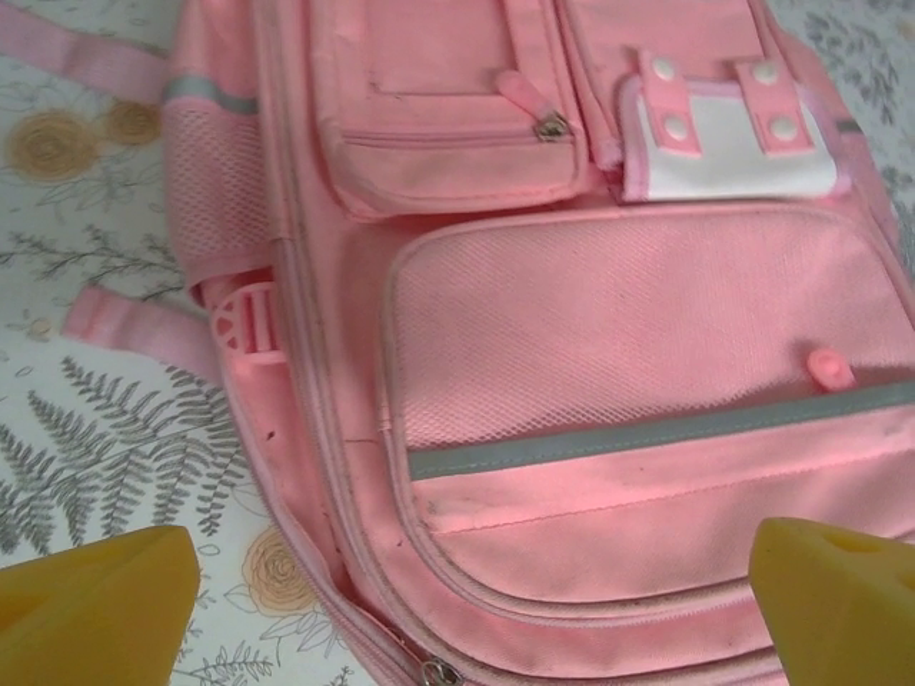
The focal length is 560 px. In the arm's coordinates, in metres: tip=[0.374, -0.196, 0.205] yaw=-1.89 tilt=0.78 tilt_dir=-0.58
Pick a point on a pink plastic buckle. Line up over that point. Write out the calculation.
Pink plastic buckle: at (243, 320)
Where the gripper would land: (403, 531)
Gap right in the picture ~ -0.061 m
Gap up in the picture ~ 0.079 m
Picture right, in the arm's axes = (cos(yaw), sin(yaw)) = (cos(-1.89), sin(-1.89)) = (-0.314, -0.949)
Picture up, in the arm's axes = (-sin(yaw), cos(yaw)) = (0.949, -0.314)
Move = gap right * picture right + gap up * picture up = -0.061 * (-0.314, -0.949) + 0.079 * (0.949, -0.314) = (0.094, 0.033) m
Goal = tip + move = (0.374, -0.196) + (0.094, 0.033) = (0.468, -0.163) m
Distance to move = sqrt(0.094**2 + 0.033**2) = 0.100 m
Already lined up (within 0.02 m)? 0.100 >= 0.02, so no
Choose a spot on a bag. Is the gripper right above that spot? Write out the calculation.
Bag: at (551, 282)
Where the gripper would land: (403, 531)
Gap right in the picture ~ 0.057 m
Gap up in the picture ~ 0.093 m
Picture right, in the arm's axes = (cos(yaw), sin(yaw)) = (cos(-1.89), sin(-1.89)) = (-0.314, -0.949)
Picture up, in the arm's axes = (-sin(yaw), cos(yaw)) = (0.949, -0.314)
Move = gap right * picture right + gap up * picture up = 0.057 * (-0.314, -0.949) + 0.093 * (0.949, -0.314) = (0.070, -0.083) m
Goal = tip + move = (0.374, -0.196) + (0.070, -0.083) = (0.444, -0.279) m
Distance to move = sqrt(0.070**2 + (-0.083)**2) = 0.109 m
Lined up (within 0.02 m)? 0.109 >= 0.02, so no
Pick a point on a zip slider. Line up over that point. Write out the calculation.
Zip slider: at (551, 127)
Where the gripper would land: (403, 531)
Gap right in the picture ~ 0.062 m
Gap up in the picture ~ 0.168 m
Picture right, in the arm's axes = (cos(yaw), sin(yaw)) = (cos(-1.89), sin(-1.89)) = (-0.314, -0.949)
Picture up, in the arm's axes = (-sin(yaw), cos(yaw)) = (0.949, -0.314)
Move = gap right * picture right + gap up * picture up = 0.062 * (-0.314, -0.949) + 0.168 * (0.949, -0.314) = (0.140, -0.112) m
Goal = tip + move = (0.374, -0.196) + (0.140, -0.112) = (0.514, -0.308) m
Distance to move = sqrt(0.140**2 + (-0.112)**2) = 0.179 m
Already lined up (within 0.02 m)? 0.179 >= 0.02, so no
